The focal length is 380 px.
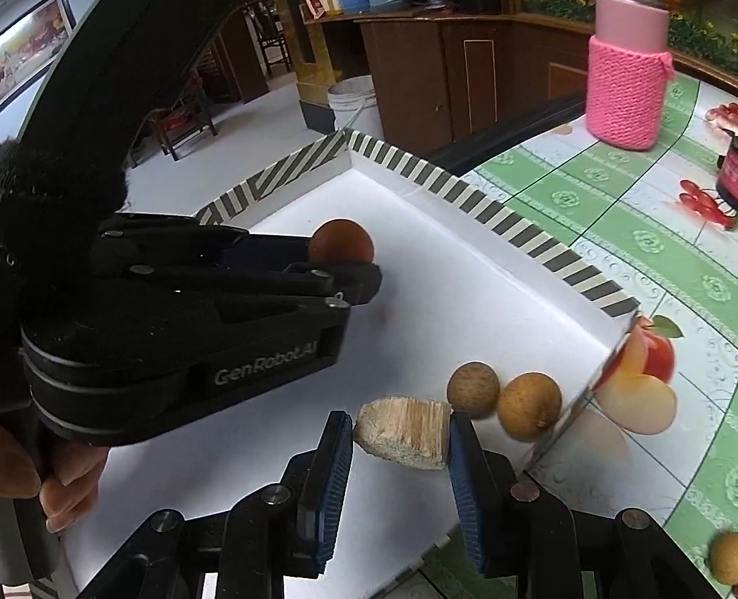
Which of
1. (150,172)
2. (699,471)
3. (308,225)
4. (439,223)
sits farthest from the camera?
(150,172)

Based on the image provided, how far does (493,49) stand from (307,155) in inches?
46.81

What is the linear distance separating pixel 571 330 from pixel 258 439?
0.160 metres

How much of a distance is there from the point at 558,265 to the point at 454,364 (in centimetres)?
7.0

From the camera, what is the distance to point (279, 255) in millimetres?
170

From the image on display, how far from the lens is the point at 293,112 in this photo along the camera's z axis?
255.2 centimetres

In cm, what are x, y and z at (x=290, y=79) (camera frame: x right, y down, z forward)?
(-82.1, -222.6, 330.7)

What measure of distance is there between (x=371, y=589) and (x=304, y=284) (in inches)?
4.63

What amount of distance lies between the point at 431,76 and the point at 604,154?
1.144 meters

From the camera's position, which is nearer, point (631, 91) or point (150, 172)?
point (631, 91)

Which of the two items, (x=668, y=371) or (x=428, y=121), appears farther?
(x=428, y=121)

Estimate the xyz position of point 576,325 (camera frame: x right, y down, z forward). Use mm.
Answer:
(103, 12, 168)

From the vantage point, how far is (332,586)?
11.8 centimetres

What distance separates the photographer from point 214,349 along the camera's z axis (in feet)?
0.229

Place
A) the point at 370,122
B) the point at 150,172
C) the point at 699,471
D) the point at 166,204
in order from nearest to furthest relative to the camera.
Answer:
the point at 699,471, the point at 370,122, the point at 166,204, the point at 150,172

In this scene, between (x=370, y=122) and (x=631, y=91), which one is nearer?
(x=631, y=91)

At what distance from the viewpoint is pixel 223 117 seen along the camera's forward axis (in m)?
2.964

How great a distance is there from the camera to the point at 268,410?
6.78 inches

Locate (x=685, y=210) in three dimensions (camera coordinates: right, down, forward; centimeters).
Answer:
(24.3, -7.5, 21.2)

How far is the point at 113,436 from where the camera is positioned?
55mm

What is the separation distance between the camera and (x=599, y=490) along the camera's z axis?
12.3 centimetres

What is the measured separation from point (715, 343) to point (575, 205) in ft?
0.445

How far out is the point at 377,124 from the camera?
64.58 inches
